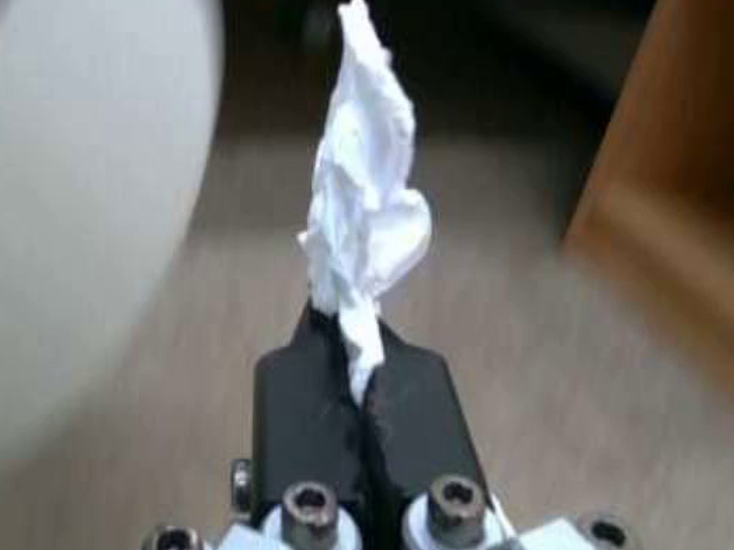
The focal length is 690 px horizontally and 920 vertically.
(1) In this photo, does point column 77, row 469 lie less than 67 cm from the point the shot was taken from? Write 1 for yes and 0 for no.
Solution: 1
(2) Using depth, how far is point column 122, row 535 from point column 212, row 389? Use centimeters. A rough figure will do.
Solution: 15
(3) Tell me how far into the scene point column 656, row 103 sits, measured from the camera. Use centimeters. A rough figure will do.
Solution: 80
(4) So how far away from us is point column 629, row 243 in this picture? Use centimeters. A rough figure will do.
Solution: 83
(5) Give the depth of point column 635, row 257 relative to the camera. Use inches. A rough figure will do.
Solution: 33
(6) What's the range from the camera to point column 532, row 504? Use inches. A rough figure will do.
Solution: 22
